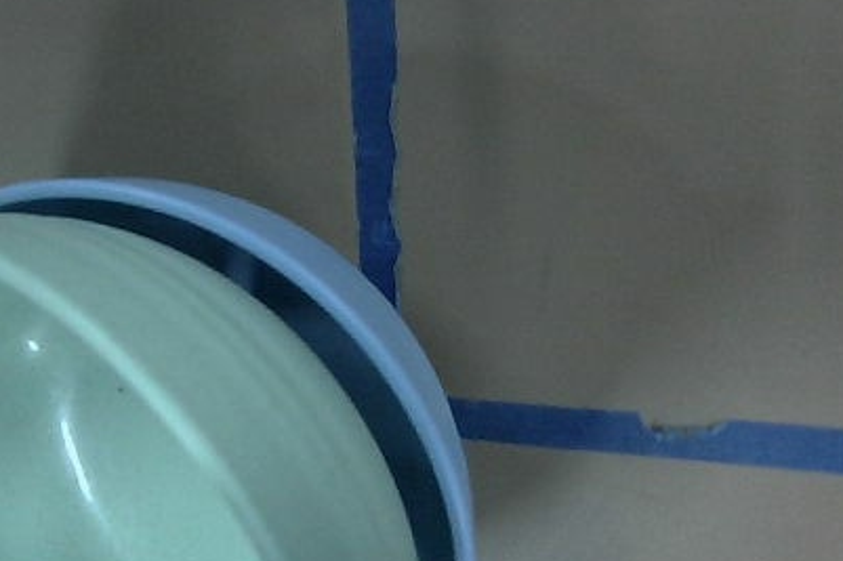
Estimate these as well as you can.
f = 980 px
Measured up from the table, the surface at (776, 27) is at 0 millimeters.
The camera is 197 millimeters above the table.
